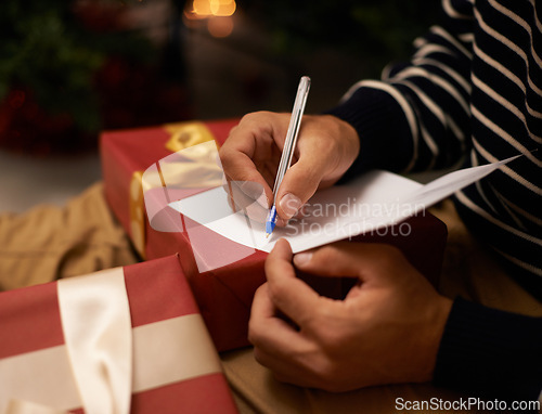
The distance from the camera to the white paper @ <332, 208> comes out to 21.0 inches.
Along the camera's viewing axis, the gift box @ <228, 259> is 18.7 inches out.
The z-distance from the camera to the pen @ <287, 147> is 20.3 inches.
The vector from the pen @ <287, 147> to the white paper @ <332, 208> has a length of 2.4 inches.
Of the point at <184, 222> and the point at <325, 332>, the one nearer the lens is the point at <325, 332>.
In this image, the depth of the point at <218, 293> is roughly 18.8 inches.
The point at <402, 301> sits 17.5 inches from the camera.
